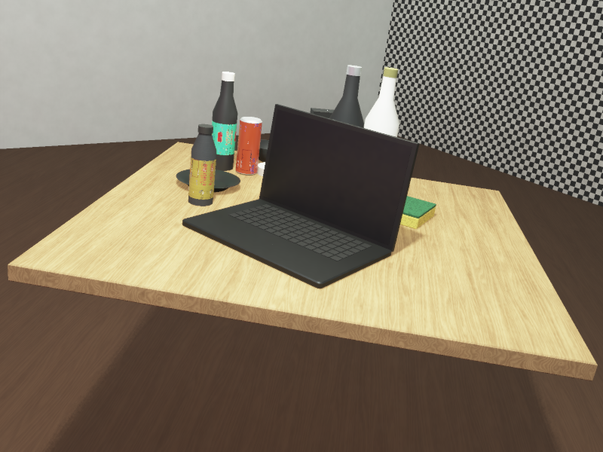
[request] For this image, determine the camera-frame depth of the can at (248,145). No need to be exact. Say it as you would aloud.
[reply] one hundred fifty-one centimetres
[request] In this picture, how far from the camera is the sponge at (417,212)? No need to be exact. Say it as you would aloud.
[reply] one hundred thirty-four centimetres
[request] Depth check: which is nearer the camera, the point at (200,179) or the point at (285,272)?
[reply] the point at (285,272)
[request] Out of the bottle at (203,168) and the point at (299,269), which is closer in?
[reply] the point at (299,269)
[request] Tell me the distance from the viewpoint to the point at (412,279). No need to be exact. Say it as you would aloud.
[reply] one hundred ten centimetres
